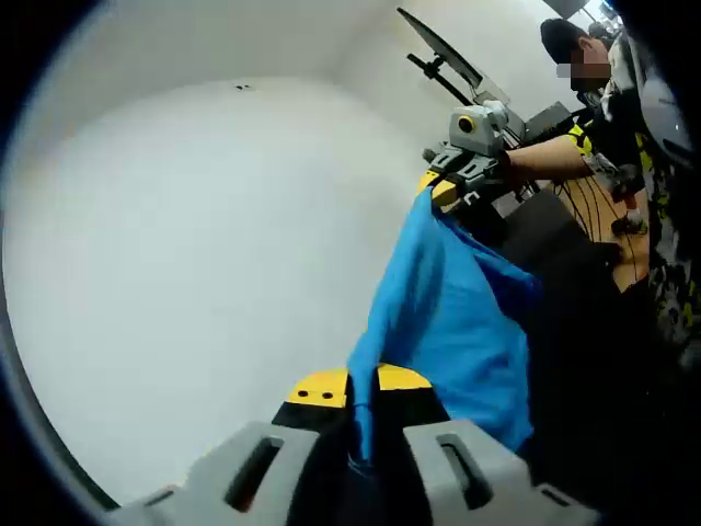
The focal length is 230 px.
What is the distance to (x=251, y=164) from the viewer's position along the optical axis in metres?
0.81

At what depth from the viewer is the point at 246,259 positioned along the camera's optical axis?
633 millimetres

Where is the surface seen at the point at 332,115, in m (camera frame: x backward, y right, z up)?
(-1.421, -0.164, 1.057)

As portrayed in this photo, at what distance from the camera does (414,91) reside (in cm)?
183.4

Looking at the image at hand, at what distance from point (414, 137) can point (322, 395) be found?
2513mm

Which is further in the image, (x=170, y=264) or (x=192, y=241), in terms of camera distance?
(x=192, y=241)

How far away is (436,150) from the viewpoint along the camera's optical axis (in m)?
2.10

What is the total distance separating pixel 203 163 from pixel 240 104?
585 millimetres

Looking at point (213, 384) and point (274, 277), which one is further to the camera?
point (274, 277)

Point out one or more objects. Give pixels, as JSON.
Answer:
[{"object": "blue cloth", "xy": [456, 318]}]

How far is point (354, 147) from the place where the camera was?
1330 mm

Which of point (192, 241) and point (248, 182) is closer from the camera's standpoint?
point (192, 241)

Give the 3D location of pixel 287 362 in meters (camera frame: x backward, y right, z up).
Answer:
(-0.564, -0.182, -0.266)

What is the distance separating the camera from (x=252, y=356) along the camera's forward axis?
517 mm

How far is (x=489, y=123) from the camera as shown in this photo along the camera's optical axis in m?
0.23

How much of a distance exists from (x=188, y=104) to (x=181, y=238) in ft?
2.79

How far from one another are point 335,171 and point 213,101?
83.3 centimetres

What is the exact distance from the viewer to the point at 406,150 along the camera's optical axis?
1.88 meters
